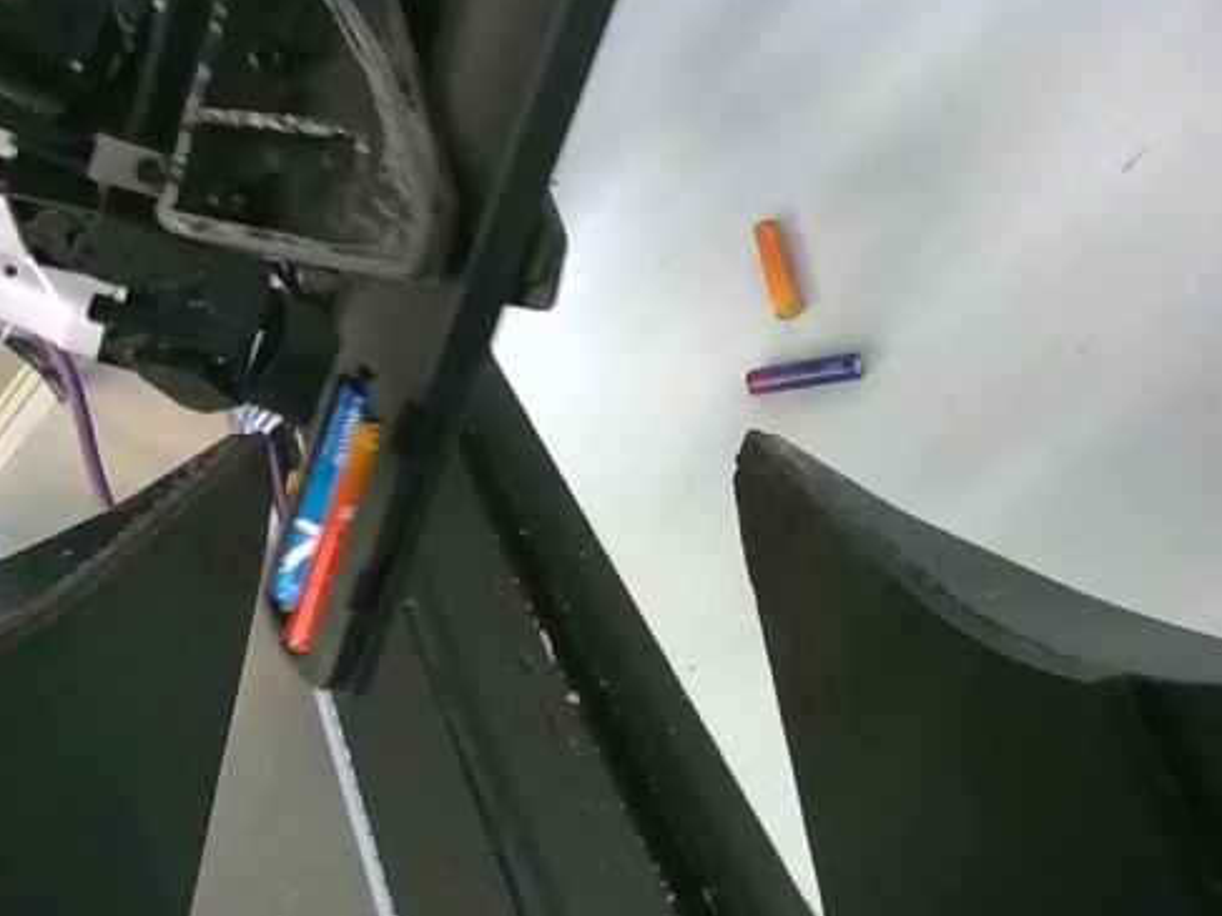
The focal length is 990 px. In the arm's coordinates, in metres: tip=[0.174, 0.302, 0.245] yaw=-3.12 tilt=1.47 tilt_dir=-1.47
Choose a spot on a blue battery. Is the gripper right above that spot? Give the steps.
Blue battery: at (352, 410)
Going straight down, the gripper lands at: (973, 693)
Error right in the image: about -0.029 m
Error up in the image: about 0.015 m
Image right, in the arm's axes = (cos(yaw), sin(yaw)) = (cos(-3.12), sin(-3.12)) = (-1.000, -0.022)
Image up, in the arm's axes = (-sin(yaw), cos(yaw)) = (0.022, -1.000)
Move = error right * image right + error up * image up = -0.029 * (-1.000, -0.022) + 0.015 * (0.022, -1.000) = (0.029, -0.014) m
Goal = tip + move = (0.174, 0.302) + (0.029, -0.014) = (0.203, 0.288) m
Length of the move = sqrt(0.029^2 + (-0.014)^2) = 0.032 m
Lined up (within 0.02 m)? 0.032 >= 0.02, so no
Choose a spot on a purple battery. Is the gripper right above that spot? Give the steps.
Purple battery: at (831, 370)
Going straight down, the gripper lands at: (973, 693)
Error right in the image: about -0.019 m
Error up in the image: about 0.114 m
Image right, in the arm's axes = (cos(yaw), sin(yaw)) = (cos(-3.12), sin(-3.12)) = (-1.000, -0.022)
Image up, in the arm's axes = (-sin(yaw), cos(yaw)) = (0.022, -1.000)
Move = error right * image right + error up * image up = -0.019 * (-1.000, -0.022) + 0.114 * (0.022, -1.000) = (0.022, -0.114) m
Goal = tip + move = (0.174, 0.302) + (0.022, -0.114) = (0.196, 0.188) m
Length of the move = sqrt(0.022^2 + (-0.114)^2) = 0.116 m
Lined up (within 0.02 m)? 0.116 >= 0.02, so no
